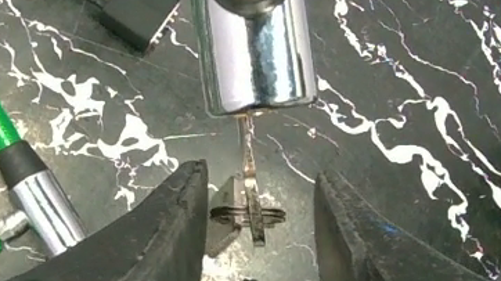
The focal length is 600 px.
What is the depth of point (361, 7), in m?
0.405
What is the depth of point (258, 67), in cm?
11.5
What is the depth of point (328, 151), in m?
0.372
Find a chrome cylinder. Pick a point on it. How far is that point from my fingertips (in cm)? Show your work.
Where the fingertips would meet: at (257, 178), depth ≈ 14.9 cm
Chrome cylinder: at (251, 28), depth ≈ 11.3 cm
Ahead = object depth - fingertip depth = 11.3 - 14.9 = -3.6 cm
Right of the fingertips ≈ -0.1 cm
Down from the fingertips ≈ -3.2 cm
Total distance = √(ahead² + right² + down²) = √((-3.6)² + (-0.1)² + (-3.2)²) = 4.8 cm
